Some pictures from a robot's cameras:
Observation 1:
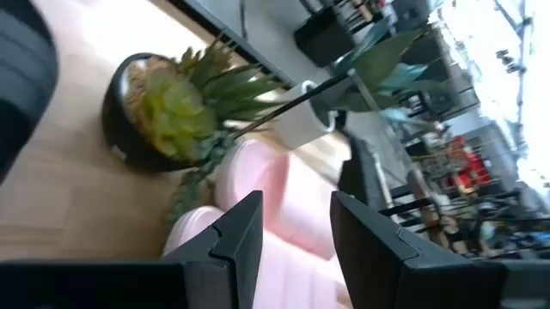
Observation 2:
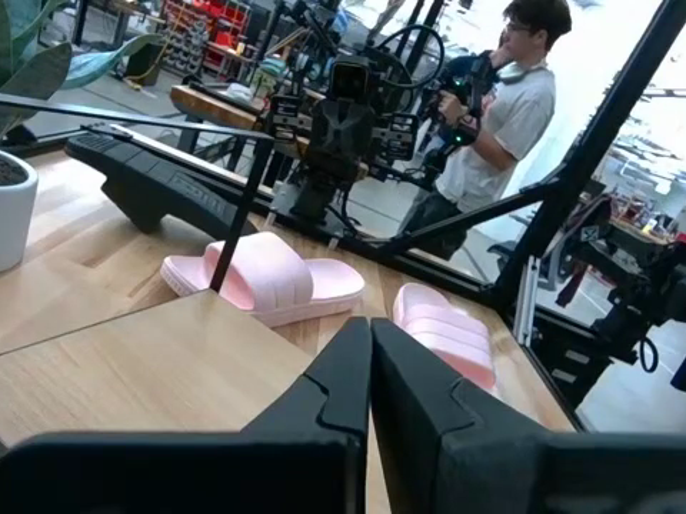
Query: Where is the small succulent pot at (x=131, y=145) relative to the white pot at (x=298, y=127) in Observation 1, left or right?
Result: left
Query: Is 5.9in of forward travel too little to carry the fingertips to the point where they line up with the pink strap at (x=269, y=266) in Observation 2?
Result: yes
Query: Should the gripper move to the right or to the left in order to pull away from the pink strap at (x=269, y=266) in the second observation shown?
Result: right
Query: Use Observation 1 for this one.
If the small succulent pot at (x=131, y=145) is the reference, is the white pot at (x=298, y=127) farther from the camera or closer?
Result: farther
